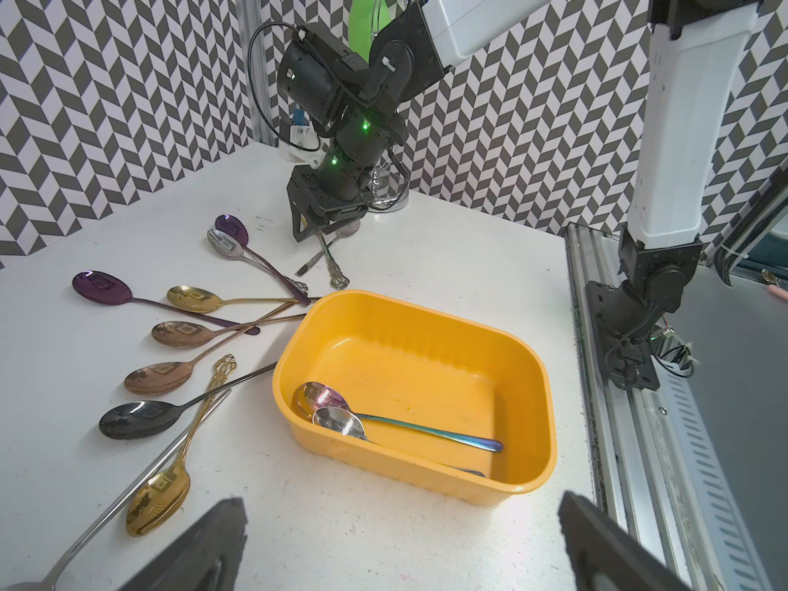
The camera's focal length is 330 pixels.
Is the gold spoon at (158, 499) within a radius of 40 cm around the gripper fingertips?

Yep.

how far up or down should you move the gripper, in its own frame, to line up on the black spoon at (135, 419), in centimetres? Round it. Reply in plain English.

In the end effector's frame, the vertical correction needed to align with the black spoon at (135, 419) is 11 cm down.

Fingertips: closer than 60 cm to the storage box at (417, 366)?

Yep.

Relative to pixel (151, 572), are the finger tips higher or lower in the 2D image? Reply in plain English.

In the 2D image, the finger tips appear higher than pixel (151, 572).

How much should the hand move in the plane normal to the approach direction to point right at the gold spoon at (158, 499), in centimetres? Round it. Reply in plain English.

To line the gripper up with the gold spoon at (158, 499) in its own frame, it should move 17 cm to the left and 14 cm down.

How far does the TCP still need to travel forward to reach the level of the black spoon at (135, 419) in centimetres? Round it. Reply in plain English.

The fingertips would draw even with the black spoon at (135, 419) after a forward move of 15 cm.

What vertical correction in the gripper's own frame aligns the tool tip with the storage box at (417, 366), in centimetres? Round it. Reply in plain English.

The up/down move of the end effector in its own frame that lines it up with the storage box at (417, 366) is 13 cm down.

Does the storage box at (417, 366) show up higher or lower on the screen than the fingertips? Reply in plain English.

The storage box at (417, 366) is higher in the camera image.

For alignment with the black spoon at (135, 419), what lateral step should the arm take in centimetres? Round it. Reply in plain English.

Seen from the wrist camera, the black spoon at (135, 419) is offset from the fingertips by 21 cm to the left.

